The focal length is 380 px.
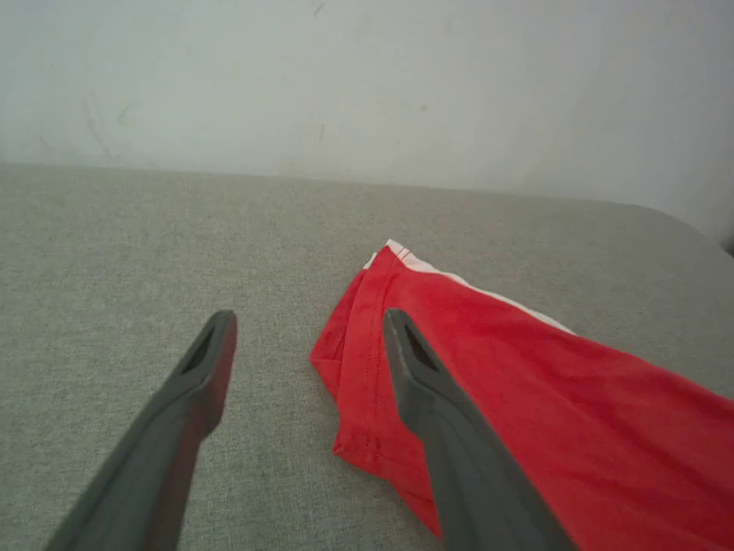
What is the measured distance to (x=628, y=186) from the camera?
703 mm

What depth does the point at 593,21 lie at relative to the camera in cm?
45.8

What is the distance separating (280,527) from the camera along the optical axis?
14.8 cm

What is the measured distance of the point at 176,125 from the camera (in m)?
0.413

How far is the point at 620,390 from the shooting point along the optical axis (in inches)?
8.92

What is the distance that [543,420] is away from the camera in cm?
21.2

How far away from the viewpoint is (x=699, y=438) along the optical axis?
0.711 ft

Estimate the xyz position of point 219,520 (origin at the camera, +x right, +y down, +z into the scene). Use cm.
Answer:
(-5.8, 9.6, 14.3)

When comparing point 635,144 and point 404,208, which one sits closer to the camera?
point 404,208

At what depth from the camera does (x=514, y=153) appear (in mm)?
579

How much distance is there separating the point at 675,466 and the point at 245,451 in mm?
216

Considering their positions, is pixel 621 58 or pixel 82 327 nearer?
pixel 82 327

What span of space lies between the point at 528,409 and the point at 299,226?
196 millimetres

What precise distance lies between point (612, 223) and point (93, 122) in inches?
24.00

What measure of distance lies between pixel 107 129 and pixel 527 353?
1.548ft

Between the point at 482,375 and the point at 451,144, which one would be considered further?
the point at 451,144

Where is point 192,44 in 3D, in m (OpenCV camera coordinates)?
(-0.178, -0.237, 0.359)
